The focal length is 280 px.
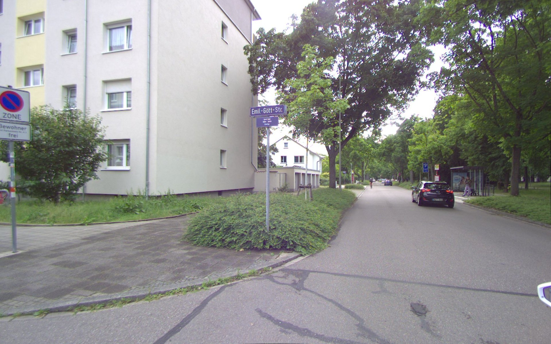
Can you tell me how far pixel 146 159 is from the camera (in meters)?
12.8

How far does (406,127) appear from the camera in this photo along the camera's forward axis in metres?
56.3

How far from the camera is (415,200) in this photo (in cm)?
1895

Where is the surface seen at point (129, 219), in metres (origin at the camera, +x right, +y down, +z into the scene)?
(-4.68, 1.37, 8.94)

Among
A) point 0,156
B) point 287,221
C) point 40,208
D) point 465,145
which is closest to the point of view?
point 287,221

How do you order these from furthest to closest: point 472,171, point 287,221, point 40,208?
point 472,171 > point 40,208 > point 287,221

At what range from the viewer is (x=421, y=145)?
3822 centimetres

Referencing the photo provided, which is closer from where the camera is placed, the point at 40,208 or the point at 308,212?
the point at 308,212

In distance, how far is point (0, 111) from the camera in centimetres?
520

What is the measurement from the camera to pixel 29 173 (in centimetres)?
1106

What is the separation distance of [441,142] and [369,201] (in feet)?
67.2

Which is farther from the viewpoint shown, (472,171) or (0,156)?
(472,171)

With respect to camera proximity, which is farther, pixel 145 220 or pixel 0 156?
pixel 0 156

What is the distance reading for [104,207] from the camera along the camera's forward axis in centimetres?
968

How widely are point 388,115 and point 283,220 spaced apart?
17.7 m

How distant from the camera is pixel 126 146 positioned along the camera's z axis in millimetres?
14038

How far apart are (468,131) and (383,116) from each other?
17.0 metres

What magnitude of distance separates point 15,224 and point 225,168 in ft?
40.3

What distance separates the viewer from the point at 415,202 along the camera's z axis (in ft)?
56.8

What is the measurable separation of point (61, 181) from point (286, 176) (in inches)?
818

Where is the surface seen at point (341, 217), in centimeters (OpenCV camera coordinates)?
(252, 164, 1113)

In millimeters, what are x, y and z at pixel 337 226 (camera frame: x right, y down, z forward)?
(1931, 1647, 9188)

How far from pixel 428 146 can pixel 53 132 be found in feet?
116
